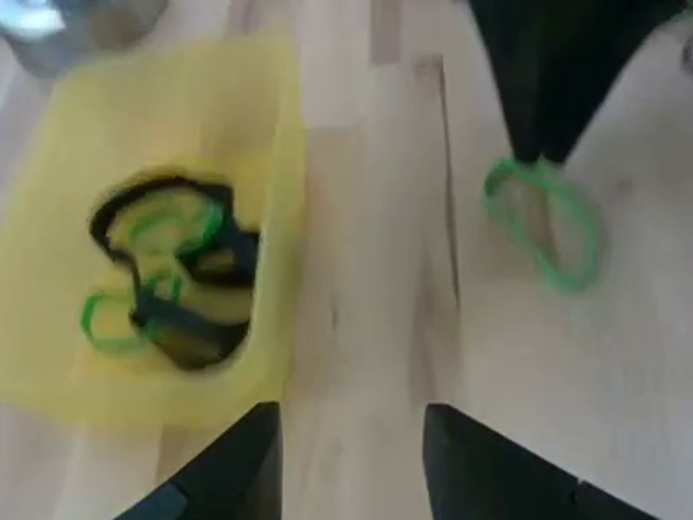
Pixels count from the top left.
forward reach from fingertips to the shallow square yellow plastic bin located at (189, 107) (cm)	25
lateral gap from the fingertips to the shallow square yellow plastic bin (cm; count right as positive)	-7
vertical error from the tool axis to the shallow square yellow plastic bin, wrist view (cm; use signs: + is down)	-5
